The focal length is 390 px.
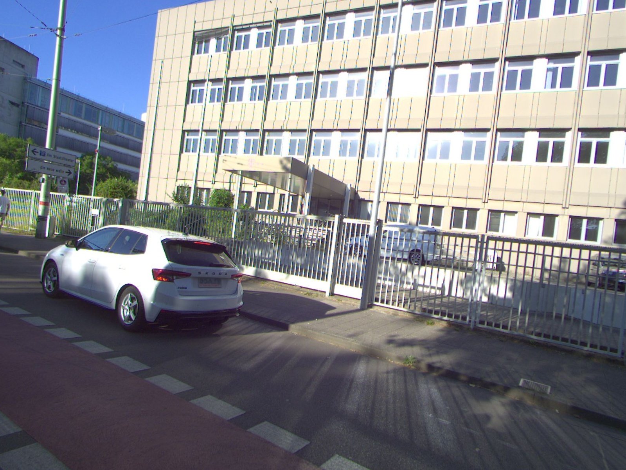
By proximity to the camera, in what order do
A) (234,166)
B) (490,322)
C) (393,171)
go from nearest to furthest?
1. (490,322)
2. (234,166)
3. (393,171)

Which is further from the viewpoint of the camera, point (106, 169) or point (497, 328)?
point (106, 169)

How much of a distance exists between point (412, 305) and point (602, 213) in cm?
1954

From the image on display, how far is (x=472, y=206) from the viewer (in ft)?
84.9

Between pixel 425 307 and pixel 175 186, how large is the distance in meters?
33.3

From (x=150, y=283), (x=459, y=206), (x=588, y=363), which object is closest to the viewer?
(x=150, y=283)

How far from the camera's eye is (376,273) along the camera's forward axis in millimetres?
9498

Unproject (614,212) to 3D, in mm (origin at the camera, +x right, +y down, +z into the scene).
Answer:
(17969, -1301, 22264)

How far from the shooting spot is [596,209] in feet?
74.4

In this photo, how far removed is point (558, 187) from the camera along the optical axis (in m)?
23.7

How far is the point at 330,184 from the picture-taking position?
25701 mm

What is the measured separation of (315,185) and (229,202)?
10.4 meters

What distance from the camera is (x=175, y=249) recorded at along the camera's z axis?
18.0 feet

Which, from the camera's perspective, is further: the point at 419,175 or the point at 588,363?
the point at 419,175

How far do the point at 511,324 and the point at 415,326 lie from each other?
281 cm

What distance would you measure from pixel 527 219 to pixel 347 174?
13.1m

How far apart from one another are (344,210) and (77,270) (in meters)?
22.6

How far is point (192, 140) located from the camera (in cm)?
3813

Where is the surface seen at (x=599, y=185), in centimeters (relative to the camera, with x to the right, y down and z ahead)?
(1744, -294, 2279)

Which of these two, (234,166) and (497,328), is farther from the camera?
(234,166)

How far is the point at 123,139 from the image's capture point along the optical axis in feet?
270

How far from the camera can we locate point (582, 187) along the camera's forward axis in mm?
23165

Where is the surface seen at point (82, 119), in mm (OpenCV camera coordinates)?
(-42745, -20627, 74549)
